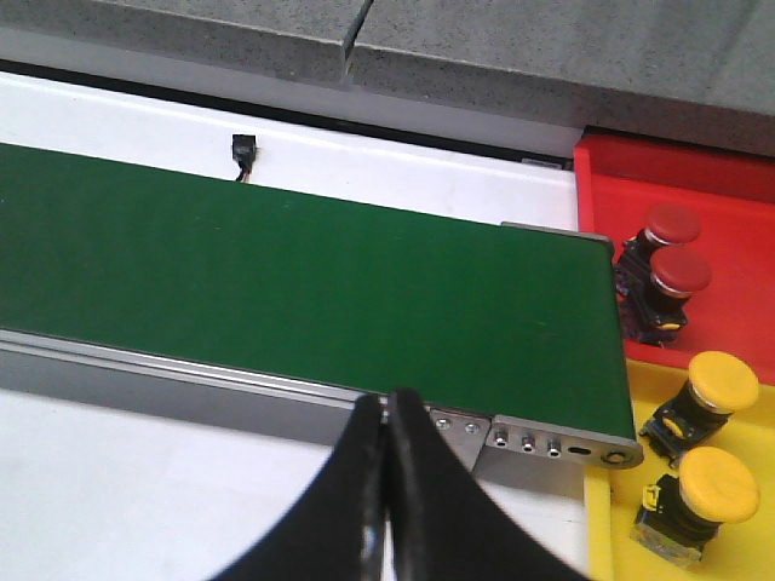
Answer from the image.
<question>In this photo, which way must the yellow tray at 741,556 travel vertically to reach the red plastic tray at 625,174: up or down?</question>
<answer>up</answer>
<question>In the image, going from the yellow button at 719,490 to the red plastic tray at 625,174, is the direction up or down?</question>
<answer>up</answer>
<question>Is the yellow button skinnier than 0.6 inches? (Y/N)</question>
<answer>N</answer>
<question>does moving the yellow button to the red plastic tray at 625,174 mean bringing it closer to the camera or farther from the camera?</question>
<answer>farther</answer>
